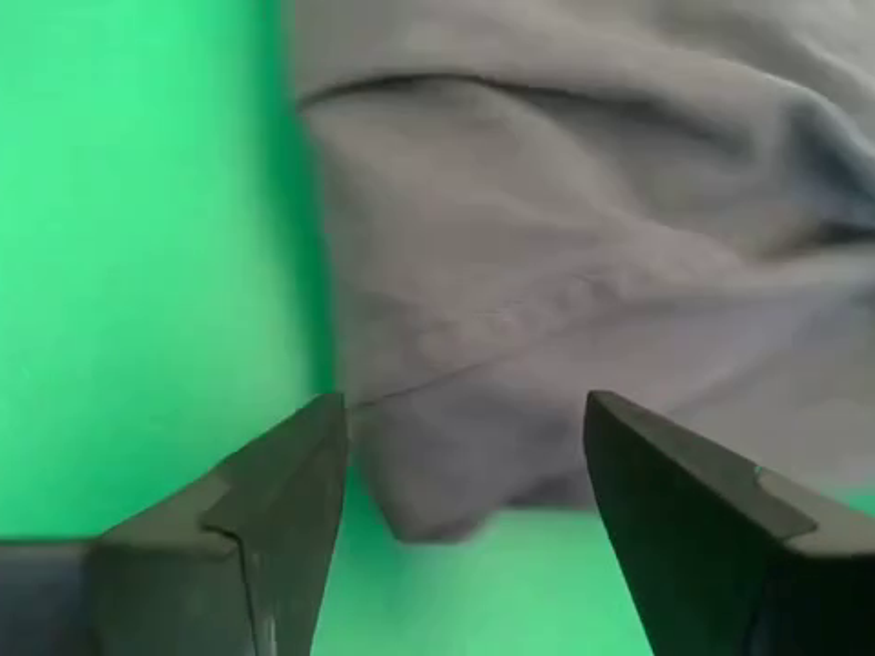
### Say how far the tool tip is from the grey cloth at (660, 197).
6.6 cm

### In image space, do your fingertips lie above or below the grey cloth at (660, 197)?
below

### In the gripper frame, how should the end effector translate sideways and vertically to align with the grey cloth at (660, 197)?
right: 4.4 cm and up: 3.7 cm

